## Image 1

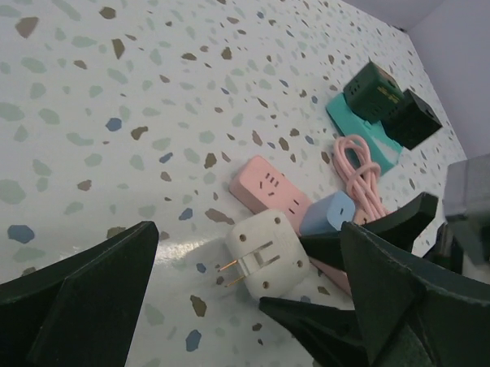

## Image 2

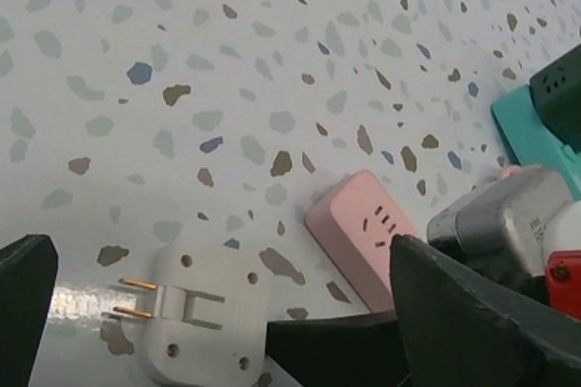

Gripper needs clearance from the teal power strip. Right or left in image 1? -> left
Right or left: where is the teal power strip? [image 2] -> right
